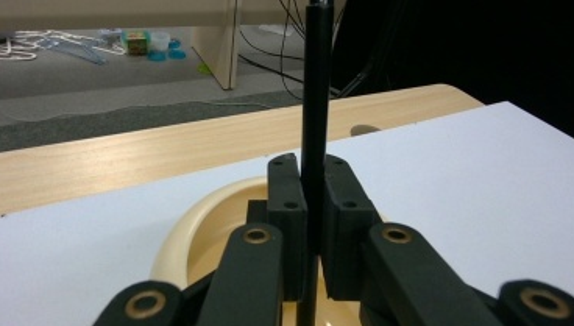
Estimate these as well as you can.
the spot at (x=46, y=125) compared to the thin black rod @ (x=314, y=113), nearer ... the thin black rod @ (x=314, y=113)
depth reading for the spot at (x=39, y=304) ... 18.4 cm
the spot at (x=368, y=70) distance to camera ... 135.2 cm
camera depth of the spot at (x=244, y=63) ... 193.7 cm
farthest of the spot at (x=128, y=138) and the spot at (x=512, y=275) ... the spot at (x=128, y=138)
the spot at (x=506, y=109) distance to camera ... 47.0 cm
